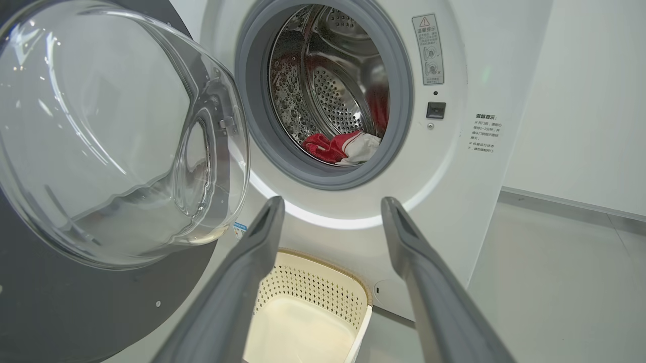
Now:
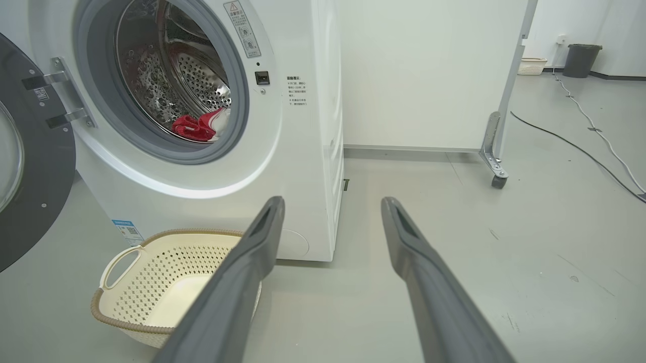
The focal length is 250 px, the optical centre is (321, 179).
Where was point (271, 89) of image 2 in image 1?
[443, 126]
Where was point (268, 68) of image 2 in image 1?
[448, 100]
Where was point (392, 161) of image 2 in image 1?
[529, 211]
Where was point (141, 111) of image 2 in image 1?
[278, 124]
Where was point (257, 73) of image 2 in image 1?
[431, 104]
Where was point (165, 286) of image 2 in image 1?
[264, 300]
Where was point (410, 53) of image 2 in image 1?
[590, 84]
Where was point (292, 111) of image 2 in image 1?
[469, 156]
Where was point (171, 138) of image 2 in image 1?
[302, 156]
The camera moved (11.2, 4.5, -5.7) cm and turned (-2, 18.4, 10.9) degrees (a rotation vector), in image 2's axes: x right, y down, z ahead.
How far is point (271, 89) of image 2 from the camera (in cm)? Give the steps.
Same point in image 1: (443, 126)
Lens distortion: small
With the camera's turn undone = (443, 126) rotated by (2, -18.4, -10.9) degrees = (344, 109)
Shift in x = 344 − 271 = 73 px
Pixels from centre = 344 − 321 = 23 px
Depth = (focal length × move right − pixels from centre × move ahead) ÷ shift = (250 × 11.2 − 23 × (-5.7)) ÷ 73 = (2800 − (-131.1)) ÷ 73 = 2931.1 ÷ 73 = 40.2 cm
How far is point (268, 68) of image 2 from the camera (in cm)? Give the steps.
Same point in image 1: (448, 100)
Lens distortion: small
With the camera's turn undone = (448, 100) rotated by (2, -18.4, -10.9) degrees = (344, 84)
Shift in x = 344 − 268 = 76 px
Pixels from centre = 344 − 321 = 23 px
Depth = (focal length × move right − pixels from centre × move ahead) ÷ shift = (250 × 11.2 − 23 × (-5.7)) ÷ 76 = (2800 − (-131.1)) ÷ 76 = 2931.1 ÷ 76 = 38.6 cm
